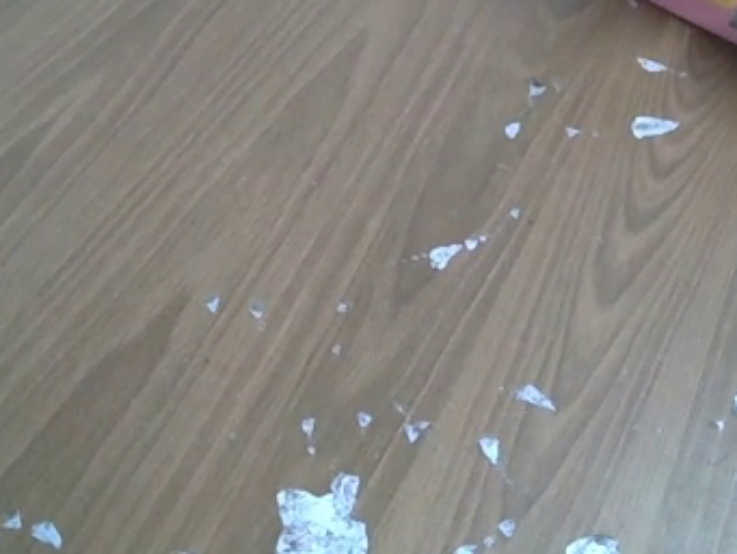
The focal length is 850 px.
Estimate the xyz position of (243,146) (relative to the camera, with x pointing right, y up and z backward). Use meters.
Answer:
(-0.046, 0.048, -0.312)

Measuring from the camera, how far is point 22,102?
304 millimetres

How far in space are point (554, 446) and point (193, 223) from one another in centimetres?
14.3

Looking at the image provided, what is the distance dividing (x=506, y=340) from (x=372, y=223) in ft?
0.21

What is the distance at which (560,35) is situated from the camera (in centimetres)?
36.5

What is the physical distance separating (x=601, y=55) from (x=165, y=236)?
0.20 meters

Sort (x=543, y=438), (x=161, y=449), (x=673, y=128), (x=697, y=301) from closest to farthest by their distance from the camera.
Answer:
(x=161, y=449) < (x=543, y=438) < (x=697, y=301) < (x=673, y=128)

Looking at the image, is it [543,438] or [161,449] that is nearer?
[161,449]

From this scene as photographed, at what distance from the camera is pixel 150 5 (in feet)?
1.09

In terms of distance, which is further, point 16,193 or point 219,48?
point 219,48

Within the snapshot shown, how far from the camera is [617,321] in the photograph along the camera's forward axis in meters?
0.31

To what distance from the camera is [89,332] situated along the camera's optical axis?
272mm

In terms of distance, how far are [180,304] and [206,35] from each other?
0.380ft

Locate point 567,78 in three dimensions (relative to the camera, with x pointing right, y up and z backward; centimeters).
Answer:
(8.4, 8.4, -35.4)

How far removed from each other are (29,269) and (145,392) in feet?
0.19

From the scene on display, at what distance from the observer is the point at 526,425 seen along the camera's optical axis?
0.927 ft

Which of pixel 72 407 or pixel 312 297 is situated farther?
pixel 312 297

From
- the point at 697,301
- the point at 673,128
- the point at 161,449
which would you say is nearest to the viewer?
the point at 161,449

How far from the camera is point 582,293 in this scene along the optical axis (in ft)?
1.01

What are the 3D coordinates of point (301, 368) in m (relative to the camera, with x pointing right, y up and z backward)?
(-0.022, -0.030, -0.278)

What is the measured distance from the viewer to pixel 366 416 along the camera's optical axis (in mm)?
275

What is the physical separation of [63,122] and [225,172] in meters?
0.06

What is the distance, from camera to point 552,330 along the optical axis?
300mm
